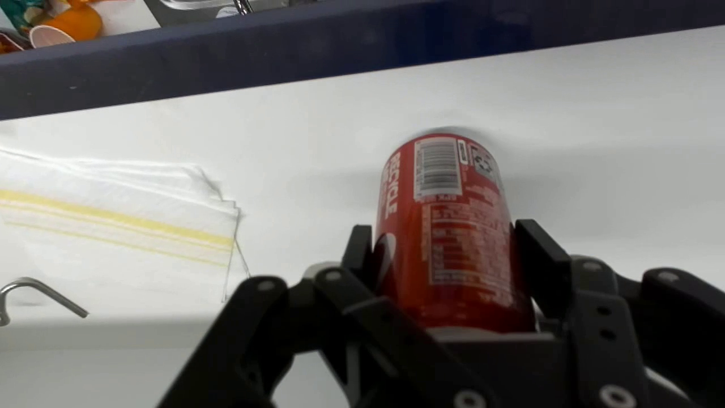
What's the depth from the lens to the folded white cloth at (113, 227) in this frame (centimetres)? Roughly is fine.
The z-distance from the camera to the folded white cloth at (113, 227) is 28 centimetres.

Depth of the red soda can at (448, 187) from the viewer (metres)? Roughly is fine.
The range from the camera to the red soda can at (448, 187) is 0.15 metres.

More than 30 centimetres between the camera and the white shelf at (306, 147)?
No

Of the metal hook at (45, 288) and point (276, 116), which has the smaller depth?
Of the metal hook at (45, 288) and point (276, 116), nearest the camera position is point (276, 116).

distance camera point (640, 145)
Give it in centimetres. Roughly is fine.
Point (640, 145) appears at a camera distance of 20 centimetres.

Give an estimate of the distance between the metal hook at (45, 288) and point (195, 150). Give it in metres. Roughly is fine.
From the metal hook at (45, 288) to point (195, 150) it is 0.26 metres.

